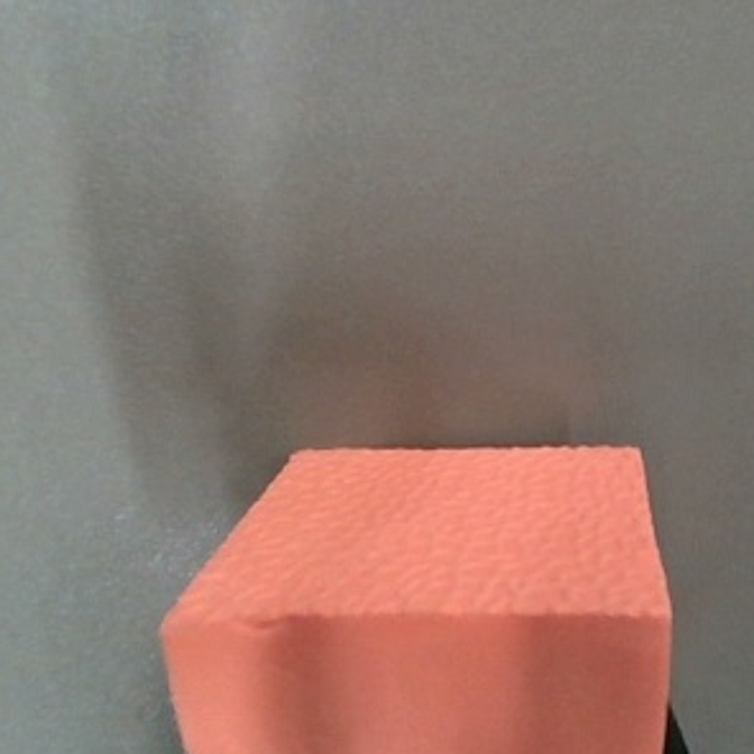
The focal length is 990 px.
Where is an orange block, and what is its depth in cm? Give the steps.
Location: (420, 645)
Edges: (177, 709), (665, 709)
Apparent size = 665 - 177 = 488 px
Actual size ≈ 5.6 cm
Distance from the camera = focal length · actual size / apparent size = 990 · 5.6 / 488 = 11.4 cm
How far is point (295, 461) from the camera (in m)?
0.16
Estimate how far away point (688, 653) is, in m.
0.19
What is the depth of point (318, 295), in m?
0.16
